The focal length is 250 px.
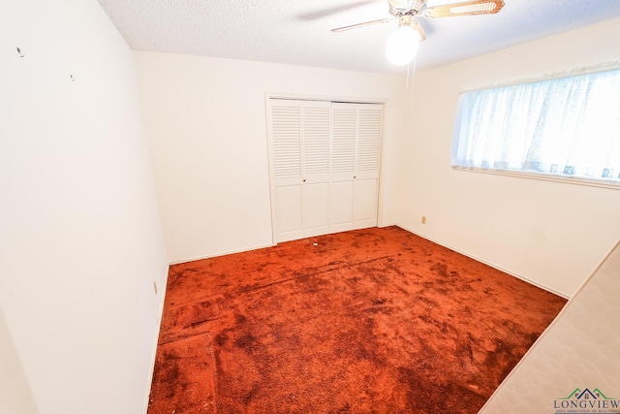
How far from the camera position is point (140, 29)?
1978 millimetres

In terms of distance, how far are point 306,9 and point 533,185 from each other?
2616mm

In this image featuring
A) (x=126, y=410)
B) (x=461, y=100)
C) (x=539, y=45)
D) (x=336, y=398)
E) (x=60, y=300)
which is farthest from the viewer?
(x=461, y=100)

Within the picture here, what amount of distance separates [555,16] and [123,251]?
333 cm

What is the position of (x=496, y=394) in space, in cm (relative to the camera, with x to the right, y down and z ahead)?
(57, 57, 76)

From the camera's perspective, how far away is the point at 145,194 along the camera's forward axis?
221 cm

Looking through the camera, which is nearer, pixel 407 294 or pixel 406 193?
pixel 407 294

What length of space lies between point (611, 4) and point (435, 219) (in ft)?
8.06

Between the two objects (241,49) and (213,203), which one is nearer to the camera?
(241,49)

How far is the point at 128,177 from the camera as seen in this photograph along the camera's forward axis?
171 cm

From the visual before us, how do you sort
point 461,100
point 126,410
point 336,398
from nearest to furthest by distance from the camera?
point 126,410 < point 336,398 < point 461,100

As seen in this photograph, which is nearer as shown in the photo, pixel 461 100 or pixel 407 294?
pixel 407 294

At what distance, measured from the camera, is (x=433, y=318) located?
2.09 metres

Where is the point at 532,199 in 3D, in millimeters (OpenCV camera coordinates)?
(2218, -77, 2484)

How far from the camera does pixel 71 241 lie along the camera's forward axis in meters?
0.85

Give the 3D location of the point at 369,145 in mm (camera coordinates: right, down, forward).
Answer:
(923, -945, 3857)

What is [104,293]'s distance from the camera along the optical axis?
1.06m

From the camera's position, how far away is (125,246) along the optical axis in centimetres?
144

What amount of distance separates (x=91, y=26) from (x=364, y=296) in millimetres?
2727

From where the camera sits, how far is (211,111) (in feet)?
9.27

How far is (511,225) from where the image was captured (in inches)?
106

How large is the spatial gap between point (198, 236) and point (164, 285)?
2.37 ft

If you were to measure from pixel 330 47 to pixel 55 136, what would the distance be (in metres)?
2.33
